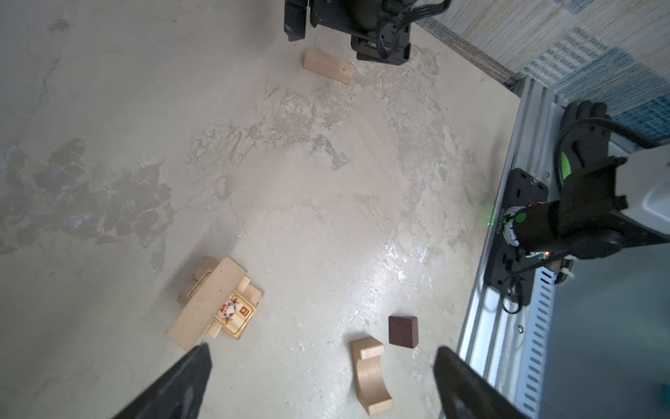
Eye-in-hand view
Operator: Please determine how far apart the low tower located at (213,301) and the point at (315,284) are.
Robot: About 11.9 cm, straight-line.
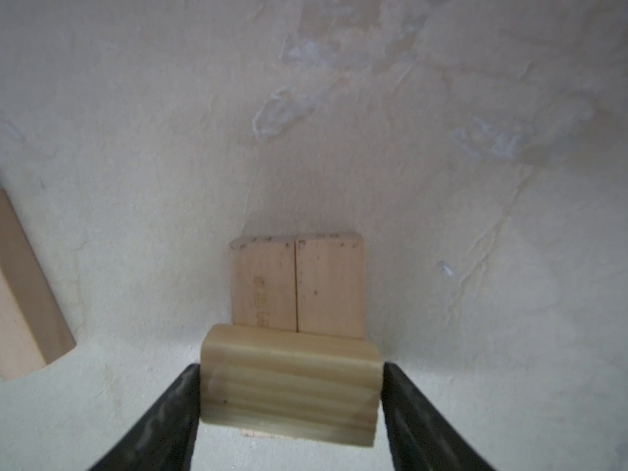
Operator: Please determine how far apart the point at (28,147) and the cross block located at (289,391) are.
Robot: About 14.3 cm, straight-line.
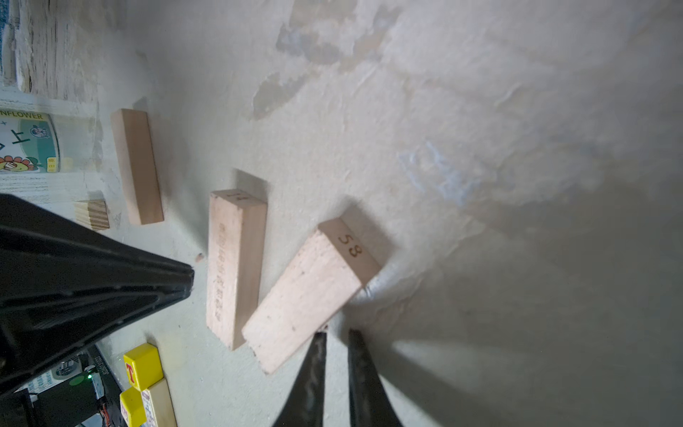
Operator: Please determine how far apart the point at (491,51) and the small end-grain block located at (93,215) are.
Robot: About 35.4 cm, straight-line.
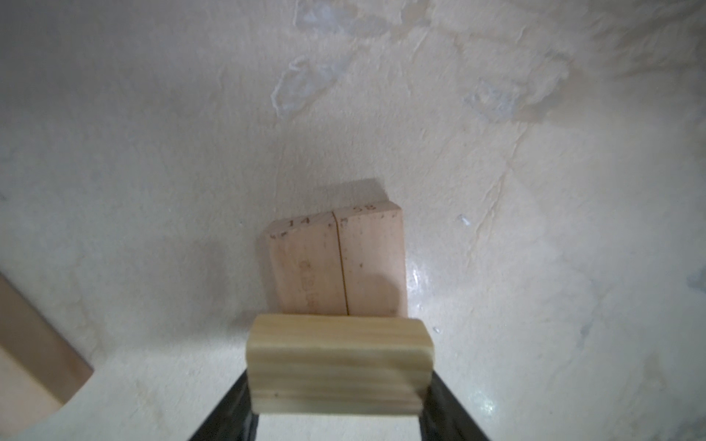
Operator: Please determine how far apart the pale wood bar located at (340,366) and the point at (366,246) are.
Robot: About 3.8 cm, straight-line.
